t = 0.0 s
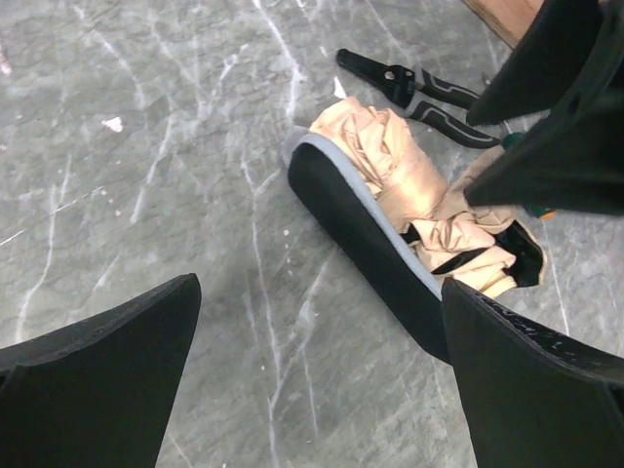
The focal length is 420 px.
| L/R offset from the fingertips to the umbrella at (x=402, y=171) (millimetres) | 50 to the right |
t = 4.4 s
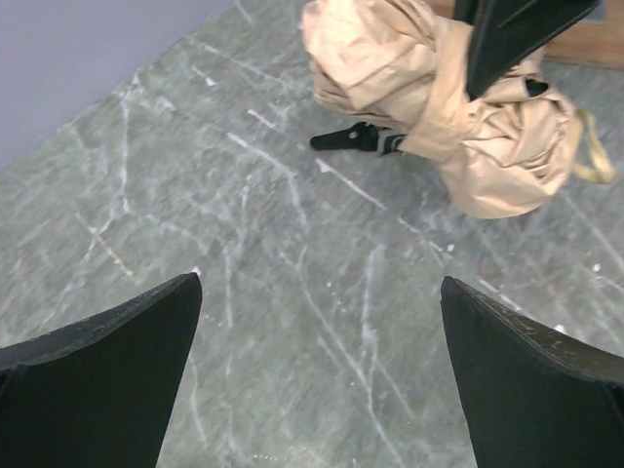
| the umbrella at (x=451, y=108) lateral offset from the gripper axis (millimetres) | 67 to the right |
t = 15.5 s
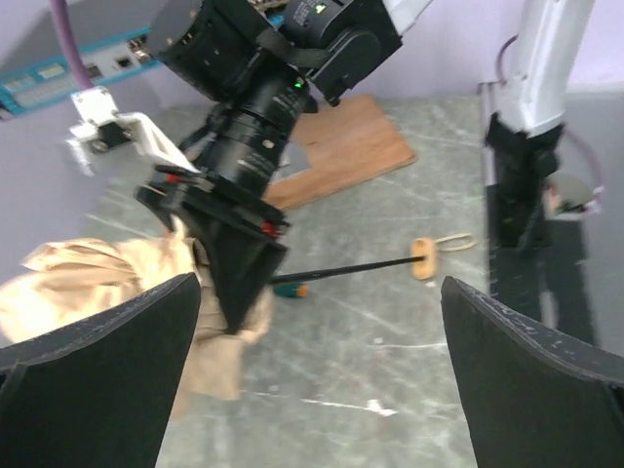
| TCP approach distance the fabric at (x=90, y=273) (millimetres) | 56 |
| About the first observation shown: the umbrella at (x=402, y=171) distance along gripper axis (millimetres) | 137 |
